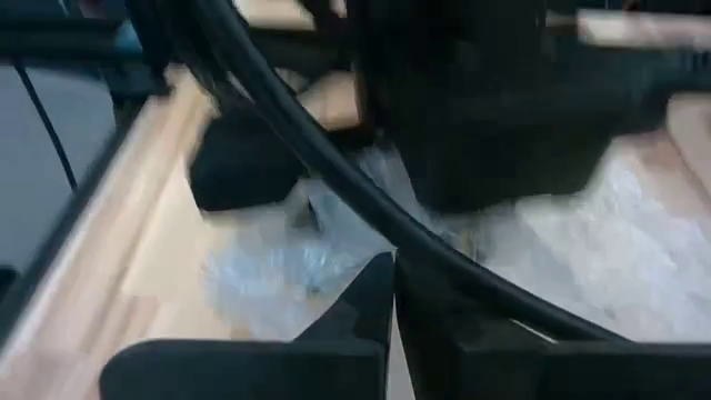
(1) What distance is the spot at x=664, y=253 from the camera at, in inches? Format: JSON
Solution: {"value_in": 12.0}
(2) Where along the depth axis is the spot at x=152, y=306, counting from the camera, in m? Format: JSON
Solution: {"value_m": 0.260}
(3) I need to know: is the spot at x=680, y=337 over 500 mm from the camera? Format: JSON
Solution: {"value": false}
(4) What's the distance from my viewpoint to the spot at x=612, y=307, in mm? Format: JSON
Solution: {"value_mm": 271}
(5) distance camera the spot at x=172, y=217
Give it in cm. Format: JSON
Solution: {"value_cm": 30.9}
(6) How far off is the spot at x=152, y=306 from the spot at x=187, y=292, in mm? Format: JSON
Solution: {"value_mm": 24}
